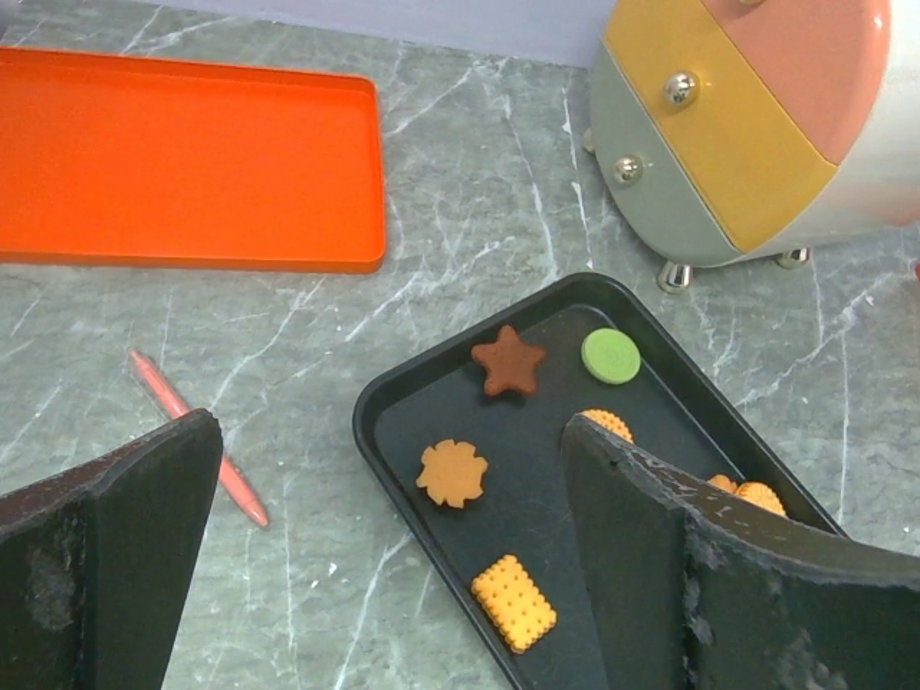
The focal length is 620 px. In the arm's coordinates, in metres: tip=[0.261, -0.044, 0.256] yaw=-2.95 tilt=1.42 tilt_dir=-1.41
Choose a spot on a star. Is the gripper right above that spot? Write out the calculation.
Star: at (506, 358)
Where the gripper would land: (328, 589)
Offset right in the image ≈ 0.110 m
Offset up in the image ≈ 0.151 m
Image right, in the arm's axes = (cos(yaw), sin(yaw)) = (cos(-2.95), sin(-2.95)) = (-0.982, -0.190)
Image up, in the arm's axes = (-sin(yaw), cos(yaw)) = (0.190, -0.982)
Move = offset right · image right + offset up · image up = 0.110 · (-0.982, -0.190) + 0.151 · (0.190, -0.982) = (-0.079, -0.169) m
Target = tip + move = (0.261, -0.044) + (-0.079, -0.169) = (0.182, -0.213) m
Distance to move = √((-0.079)² + (-0.169)²) = 0.187 m
Lined up (within 0.02 m)? 0.187 ≥ 0.02, so no
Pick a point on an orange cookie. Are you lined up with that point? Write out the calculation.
Orange cookie: at (452, 477)
Where the gripper would land: (328, 589)
Offset right in the image ≈ 0.071 m
Offset up in the image ≈ 0.066 m
Image right, in the arm's axes = (cos(yaw), sin(yaw)) = (cos(-2.95), sin(-2.95)) = (-0.982, -0.190)
Image up, in the arm's axes = (-sin(yaw), cos(yaw)) = (0.190, -0.982)
Move = offset right · image right + offset up · image up = 0.071 · (-0.982, -0.190) + 0.066 · (0.190, -0.982) = (-0.057, -0.078) m
Target = tip + move = (0.261, -0.044) + (-0.057, -0.078) = (0.204, -0.122) m
Distance to move = √((-0.057)² + (-0.078)²) = 0.097 m
Lined up (within 0.02 m)? 0.097 ≥ 0.02, so no
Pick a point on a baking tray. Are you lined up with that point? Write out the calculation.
Baking tray: at (125, 161)
Where the gripper would land: (328, 589)
Offset right in the image ≈ -0.180 m
Offset up in the image ≈ 0.304 m
Image right, in the arm's axes = (cos(yaw), sin(yaw)) = (cos(-2.95), sin(-2.95)) = (-0.982, -0.190)
Image up, in the arm's axes = (-sin(yaw), cos(yaw)) = (0.190, -0.982)
Move = offset right · image right + offset up · image up = -0.180 · (-0.982, -0.190) + 0.304 · (0.190, -0.982) = (0.235, -0.264) m
Target = tip + move = (0.261, -0.044) + (0.235, -0.264) = (0.496, -0.308) m
Distance to move = √(0.235² + (-0.264)²) = 0.353 m
Lined up (within 0.02 m)? 0.353 ≥ 0.02, so no
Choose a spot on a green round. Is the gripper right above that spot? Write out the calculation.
Green round: at (607, 348)
Where the gripper would land: (328, 589)
Offset right in the image ≈ 0.191 m
Offset up in the image ≈ 0.173 m
Image right, in the arm's axes = (cos(yaw), sin(yaw)) = (cos(-2.95), sin(-2.95)) = (-0.982, -0.190)
Image up, in the arm's axes = (-sin(yaw), cos(yaw)) = (0.190, -0.982)
Move = offset right · image right + offset up · image up = 0.191 · (-0.982, -0.190) + 0.173 · (0.190, -0.982) = (-0.155, -0.206) m
Target = tip + move = (0.261, -0.044) + (-0.155, -0.206) = (0.106, -0.250) m
Distance to move = √((-0.155)² + (-0.206)²) = 0.258 m
Lined up (within 0.02 m)? 0.258 ≥ 0.02, so no
